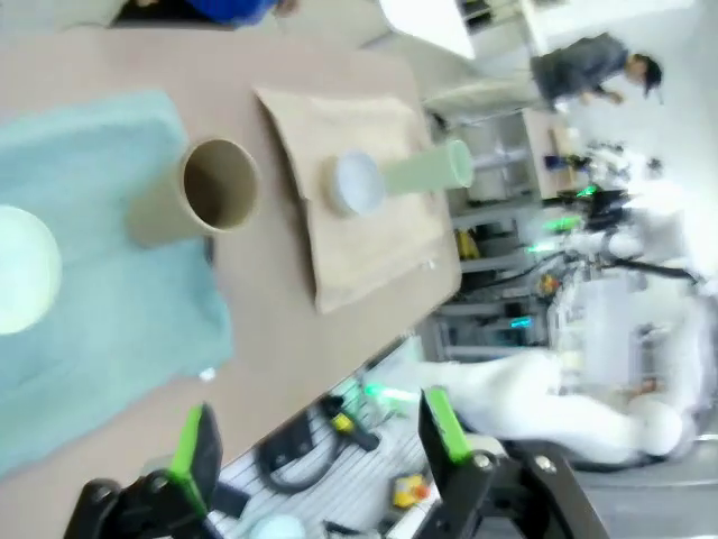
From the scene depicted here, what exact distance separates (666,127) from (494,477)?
18.472 ft

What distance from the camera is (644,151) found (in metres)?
4.047

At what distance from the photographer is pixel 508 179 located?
3.529 metres

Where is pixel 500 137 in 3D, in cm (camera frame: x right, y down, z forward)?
(141.3, -131.7, 350.5)

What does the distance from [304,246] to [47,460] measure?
471 mm

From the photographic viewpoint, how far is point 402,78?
885 millimetres

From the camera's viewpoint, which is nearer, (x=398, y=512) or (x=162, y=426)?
(x=162, y=426)

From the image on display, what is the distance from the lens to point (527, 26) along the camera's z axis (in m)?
2.628

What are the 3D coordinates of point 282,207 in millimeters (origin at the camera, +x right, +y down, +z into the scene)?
(-103, -106, 599)

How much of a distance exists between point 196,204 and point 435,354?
96.60 inches

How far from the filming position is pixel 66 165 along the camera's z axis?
0.354 m

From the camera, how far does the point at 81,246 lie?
0.370 meters

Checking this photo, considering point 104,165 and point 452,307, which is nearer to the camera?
point 104,165

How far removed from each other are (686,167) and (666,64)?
133.4 centimetres

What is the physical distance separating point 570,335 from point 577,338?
50mm

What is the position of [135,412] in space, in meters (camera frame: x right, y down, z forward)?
(-0.249, 0.156, 0.408)

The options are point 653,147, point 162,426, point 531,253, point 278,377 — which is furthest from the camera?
point 653,147

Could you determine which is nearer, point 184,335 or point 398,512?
point 184,335

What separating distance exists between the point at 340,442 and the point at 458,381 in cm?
29.7

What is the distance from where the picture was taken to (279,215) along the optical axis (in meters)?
0.596

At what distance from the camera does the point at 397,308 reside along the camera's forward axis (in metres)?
0.811

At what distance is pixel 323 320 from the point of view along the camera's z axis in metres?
0.653

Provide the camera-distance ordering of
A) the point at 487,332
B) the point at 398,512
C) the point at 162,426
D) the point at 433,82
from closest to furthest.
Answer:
the point at 162,426 → the point at 398,512 → the point at 433,82 → the point at 487,332
